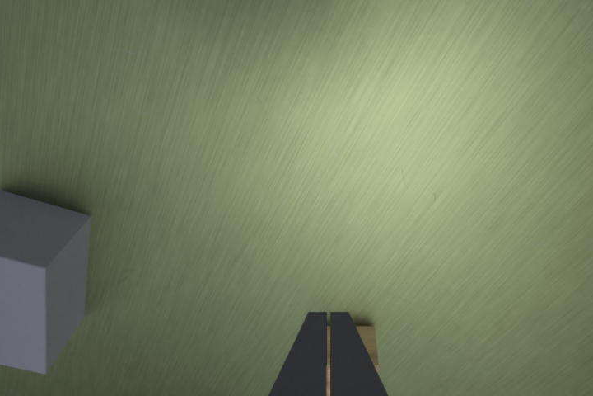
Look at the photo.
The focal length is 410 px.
<question>How far left or right of the fingertips is the block near (30, 280)?</question>
<answer>6.3 inches left</answer>
<question>Along the direction of approach, how far does the block near (30, 280) lie ahead of the tips?</question>
<answer>3.5 inches</answer>
